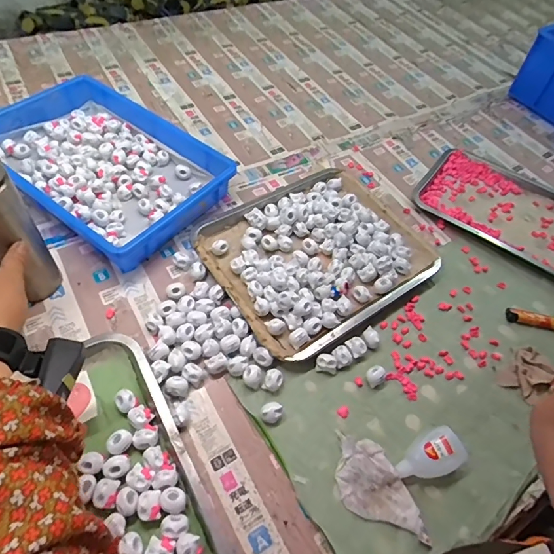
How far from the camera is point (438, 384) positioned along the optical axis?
51.6 cm

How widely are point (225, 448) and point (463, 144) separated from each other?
71.0cm

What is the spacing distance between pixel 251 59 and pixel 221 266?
57.3 cm

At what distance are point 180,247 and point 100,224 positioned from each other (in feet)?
0.378

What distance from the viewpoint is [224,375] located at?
496mm

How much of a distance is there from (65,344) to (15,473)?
145 mm

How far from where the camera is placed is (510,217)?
698 mm

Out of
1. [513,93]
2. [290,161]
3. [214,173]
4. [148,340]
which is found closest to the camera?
[148,340]

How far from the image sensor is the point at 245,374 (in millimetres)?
489

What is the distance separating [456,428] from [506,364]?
121mm

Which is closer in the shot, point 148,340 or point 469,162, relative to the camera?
point 148,340

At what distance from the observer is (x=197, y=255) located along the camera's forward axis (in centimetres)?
58.3

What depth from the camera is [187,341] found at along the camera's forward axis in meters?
0.505

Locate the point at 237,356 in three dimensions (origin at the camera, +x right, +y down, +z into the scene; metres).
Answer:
(-0.048, 0.097, 0.496)

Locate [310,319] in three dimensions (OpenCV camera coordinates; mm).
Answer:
(45, 57, 537)

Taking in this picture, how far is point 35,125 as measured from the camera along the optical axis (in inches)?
27.38

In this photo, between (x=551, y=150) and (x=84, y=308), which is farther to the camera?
(x=551, y=150)

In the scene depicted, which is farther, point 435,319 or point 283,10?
point 283,10

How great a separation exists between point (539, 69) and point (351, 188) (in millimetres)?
479

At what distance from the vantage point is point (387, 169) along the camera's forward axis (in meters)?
0.746

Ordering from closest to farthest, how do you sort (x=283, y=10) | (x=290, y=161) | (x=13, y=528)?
(x=13, y=528)
(x=290, y=161)
(x=283, y=10)

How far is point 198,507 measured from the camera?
40.0 cm

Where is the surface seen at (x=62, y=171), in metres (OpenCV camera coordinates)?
(-0.323, -0.159, 0.610)
